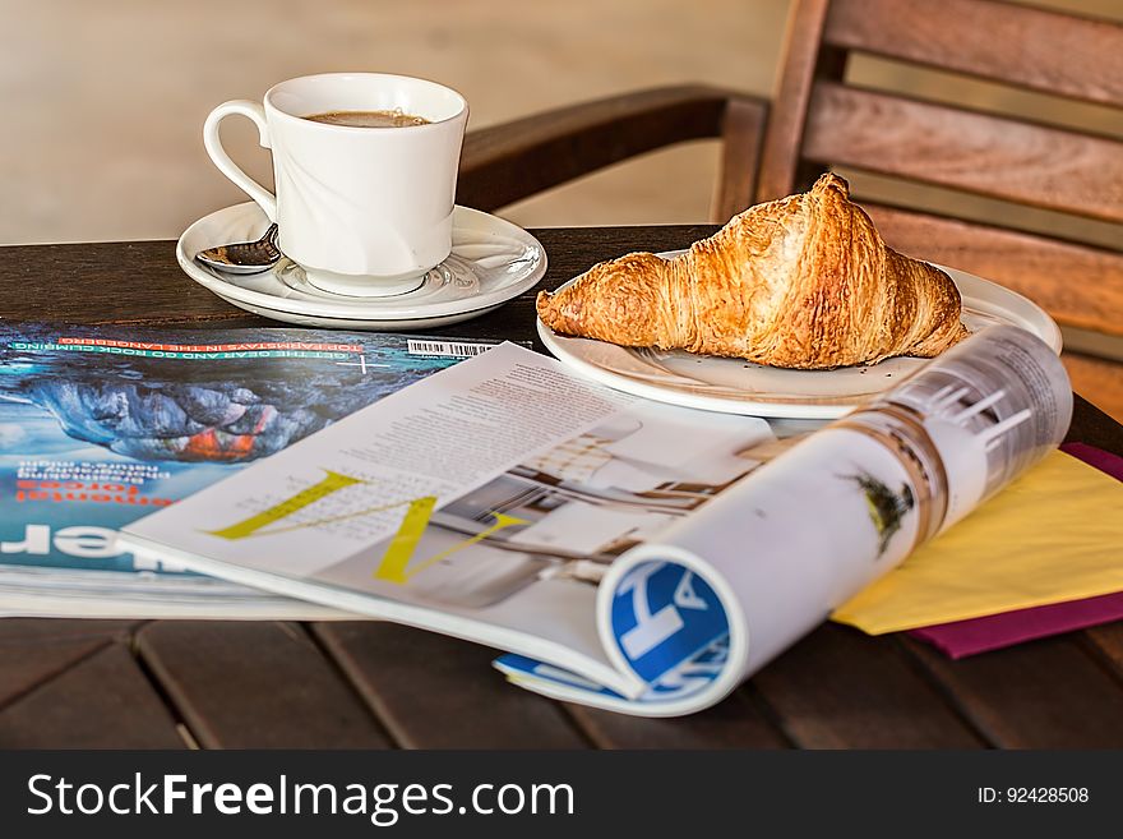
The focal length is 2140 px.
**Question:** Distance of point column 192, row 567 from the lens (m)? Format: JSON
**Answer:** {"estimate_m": 0.664}

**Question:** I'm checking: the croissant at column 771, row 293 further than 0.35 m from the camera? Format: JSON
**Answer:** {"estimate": true}

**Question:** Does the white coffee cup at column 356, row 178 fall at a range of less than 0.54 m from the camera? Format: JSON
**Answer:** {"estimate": false}

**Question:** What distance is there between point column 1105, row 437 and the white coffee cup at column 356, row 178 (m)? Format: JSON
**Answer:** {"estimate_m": 0.301}

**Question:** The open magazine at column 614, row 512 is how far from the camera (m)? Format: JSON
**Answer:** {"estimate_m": 0.704}

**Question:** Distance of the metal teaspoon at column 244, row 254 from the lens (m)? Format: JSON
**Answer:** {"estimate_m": 0.891}

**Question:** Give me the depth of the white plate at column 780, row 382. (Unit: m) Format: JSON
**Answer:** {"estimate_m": 0.806}

